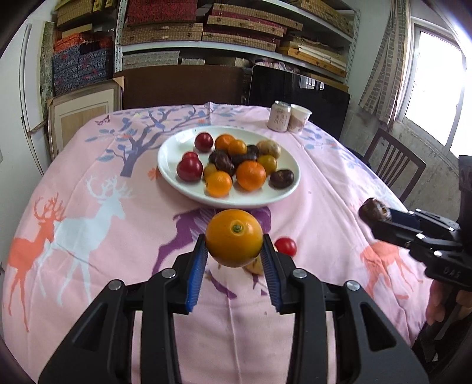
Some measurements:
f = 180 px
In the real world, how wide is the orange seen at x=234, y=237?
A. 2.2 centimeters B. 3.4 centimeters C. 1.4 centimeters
B
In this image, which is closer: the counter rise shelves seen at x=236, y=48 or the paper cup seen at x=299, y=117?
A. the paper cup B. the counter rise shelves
A
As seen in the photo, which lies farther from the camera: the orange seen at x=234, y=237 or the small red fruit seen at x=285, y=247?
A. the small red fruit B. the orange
A
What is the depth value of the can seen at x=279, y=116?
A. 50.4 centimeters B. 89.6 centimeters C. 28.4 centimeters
A
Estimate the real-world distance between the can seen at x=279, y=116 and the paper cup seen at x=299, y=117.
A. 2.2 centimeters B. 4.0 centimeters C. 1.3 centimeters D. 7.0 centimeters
D
